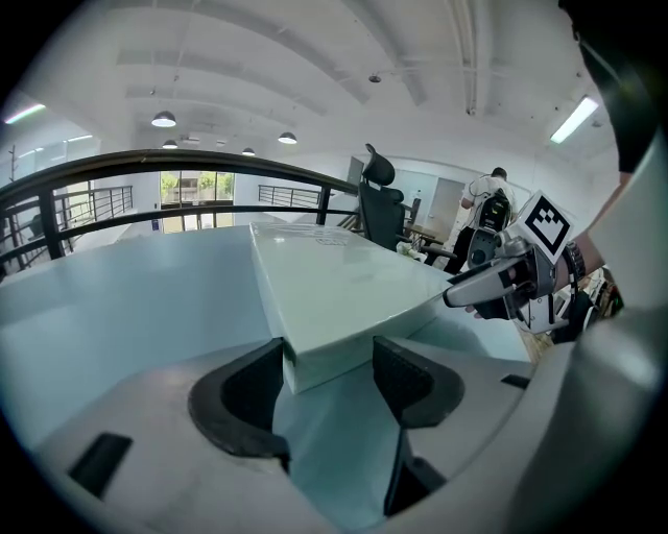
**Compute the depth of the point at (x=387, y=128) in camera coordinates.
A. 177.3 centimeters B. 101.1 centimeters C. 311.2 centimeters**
C

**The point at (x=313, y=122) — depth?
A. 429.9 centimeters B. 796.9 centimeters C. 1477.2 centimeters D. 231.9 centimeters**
A

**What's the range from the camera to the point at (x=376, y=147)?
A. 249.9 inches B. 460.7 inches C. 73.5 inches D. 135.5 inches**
D

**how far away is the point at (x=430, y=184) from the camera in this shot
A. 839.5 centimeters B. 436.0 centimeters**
B

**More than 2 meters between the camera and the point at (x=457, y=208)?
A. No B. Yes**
B

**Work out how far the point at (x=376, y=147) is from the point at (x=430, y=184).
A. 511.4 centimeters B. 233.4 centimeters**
B

